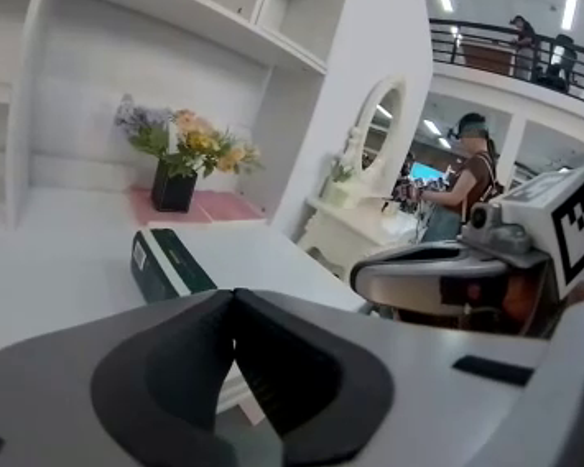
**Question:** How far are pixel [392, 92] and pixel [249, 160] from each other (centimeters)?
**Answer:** It comes to 142.9 cm.

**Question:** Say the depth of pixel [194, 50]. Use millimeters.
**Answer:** Roughly 544 mm.

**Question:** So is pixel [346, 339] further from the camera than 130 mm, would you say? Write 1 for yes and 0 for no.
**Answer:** 0

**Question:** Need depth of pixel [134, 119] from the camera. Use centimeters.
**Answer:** 47.3 cm.

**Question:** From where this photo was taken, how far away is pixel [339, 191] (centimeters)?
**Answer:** It's about 134.0 cm away.

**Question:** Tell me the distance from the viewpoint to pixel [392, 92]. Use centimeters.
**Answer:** Roughly 147.4 cm from the viewpoint.

